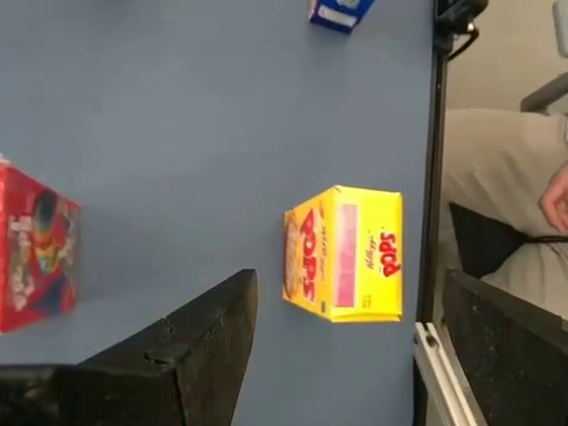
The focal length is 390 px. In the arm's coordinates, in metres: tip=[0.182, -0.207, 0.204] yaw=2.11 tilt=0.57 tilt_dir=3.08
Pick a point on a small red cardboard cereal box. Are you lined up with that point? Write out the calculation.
Small red cardboard cereal box: at (4, 220)
Spot straight below the gripper: (237, 271)
Offset right in the picture ≈ -0.118 m
Offset up in the picture ≈ 0.024 m
Picture right, in the arm's axes = (cos(yaw), sin(yaw)) = (cos(2.11), sin(2.11)) = (-0.513, 0.858)
Picture up, in the arm's axes = (-sin(yaw), cos(yaw)) = (-0.858, -0.513)
Move = offset right × picture right + offset up × picture up = -0.118 × (-0.513, 0.858) + 0.024 × (-0.858, -0.513) = (0.040, -0.114) m
New position = tip + move = (0.182, -0.207) + (0.040, -0.114) = (0.222, -0.321) m
Length of the move = √(0.040² + (-0.114)²) = 0.121 m
Lined up (within 0.02 m)? 0.121 ≥ 0.02, so no
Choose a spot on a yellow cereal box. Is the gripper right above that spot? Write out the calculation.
Yellow cereal box: at (343, 228)
Spot straight below the gripper: (237, 271)
Offset right in the picture ≈ 0.031 m
Offset up in the picture ≈ 0.023 m
Picture right, in the arm's axes = (cos(yaw), sin(yaw)) = (cos(2.11), sin(2.11)) = (-0.513, 0.858)
Picture up, in the arm's axes = (-sin(yaw), cos(yaw)) = (-0.858, -0.513)
Move = offset right × picture right + offset up × picture up = 0.031 × (-0.513, 0.858) + 0.023 × (-0.858, -0.513) = (-0.036, 0.015) m
New position = tip + move = (0.182, -0.207) + (-0.036, 0.015) = (0.146, -0.192) m
Length of the move = √((-0.036)² + 0.015²) = 0.039 m
Lined up (within 0.02 m)? 0.039 ≥ 0.02, so no
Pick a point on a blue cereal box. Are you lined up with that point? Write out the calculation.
Blue cereal box: at (345, 18)
Spot straight below the gripper: (237, 271)
Offset right in the picture ≈ 0.085 m
Offset up in the picture ≈ 0.220 m
Picture right, in the arm's axes = (cos(yaw), sin(yaw)) = (cos(2.11), sin(2.11)) = (-0.513, 0.858)
Picture up, in the arm's axes = (-sin(yaw), cos(yaw)) = (-0.858, -0.513)
Move = offset right × picture right + offset up × picture up = 0.085 × (-0.513, 0.858) + 0.220 × (-0.858, -0.513) = (-0.232, -0.040) m
New position = tip + move = (0.182, -0.207) + (-0.232, -0.040) = (-0.050, -0.247) m
Length of the move = √((-0.232)² + (-0.040)²) = 0.235 m
Lined up (within 0.02 m)? 0.235 ≥ 0.02, so no
